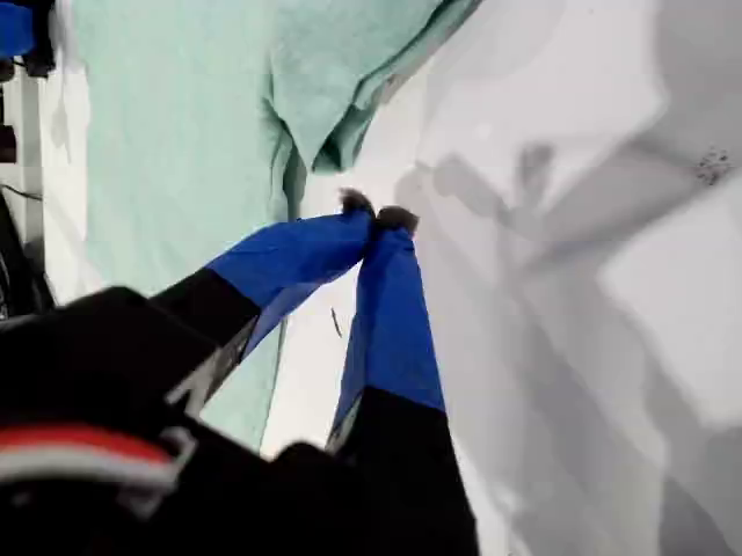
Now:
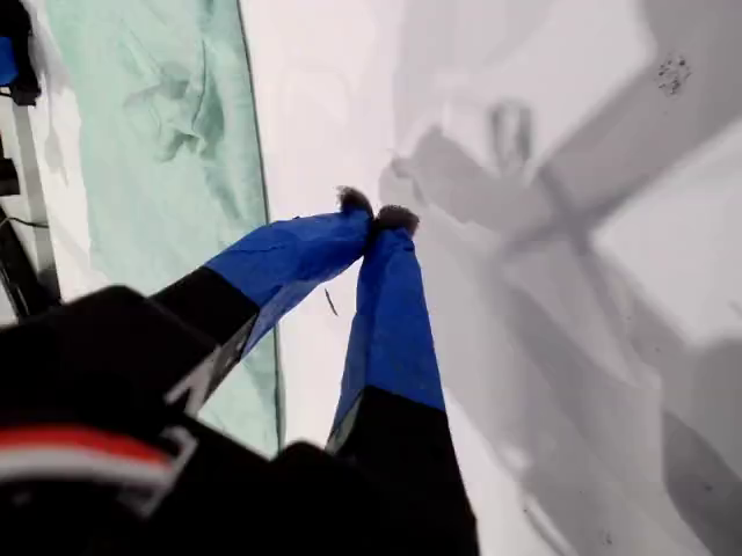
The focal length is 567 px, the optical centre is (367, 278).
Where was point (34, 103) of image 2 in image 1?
[46, 76]
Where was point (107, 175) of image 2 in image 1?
[115, 161]
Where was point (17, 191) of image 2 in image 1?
[14, 160]
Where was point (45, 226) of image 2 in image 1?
[39, 198]
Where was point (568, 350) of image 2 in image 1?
[578, 405]
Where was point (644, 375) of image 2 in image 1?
[651, 440]
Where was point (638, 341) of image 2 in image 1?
[650, 407]
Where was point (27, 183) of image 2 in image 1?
[25, 153]
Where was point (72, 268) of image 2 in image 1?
[62, 245]
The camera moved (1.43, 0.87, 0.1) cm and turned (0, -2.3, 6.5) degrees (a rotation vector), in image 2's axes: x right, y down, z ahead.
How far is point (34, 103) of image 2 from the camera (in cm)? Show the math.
Match in image 1: (46, 76)
Lens distortion: small
With the camera's turn undone = (46, 76) rotated by (0, 2.3, -6.5) degrees = (55, 116)
Disparity in x = 55 - 34 = 21 px
Pixels from centre = 55 - 367 = -312 px
Depth = (focal length * move right - pixels from centre * move ahead) / disparity = (567 * 1.43 - (-312) * 0.1) / 21 = (810.81 - (-31.2)) / 21 = 842.01 / 21 = 40.1 cm
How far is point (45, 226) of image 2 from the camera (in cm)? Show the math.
Match in image 1: (39, 198)
Lens distortion: small
With the camera's turn undone = (39, 198) rotated by (0, 2.3, -6.5) degrees = (62, 235)
Disparity in x = 62 - 45 = 17 px
Pixels from centre = 62 - 367 = -305 px
Depth = (focal length * move right - pixels from centre * move ahead) / disparity = (567 * 1.43 - (-305) * 0.1) / 17 = (810.81 - (-30.5)) / 17 = 841.31 / 17 = 49.5 cm
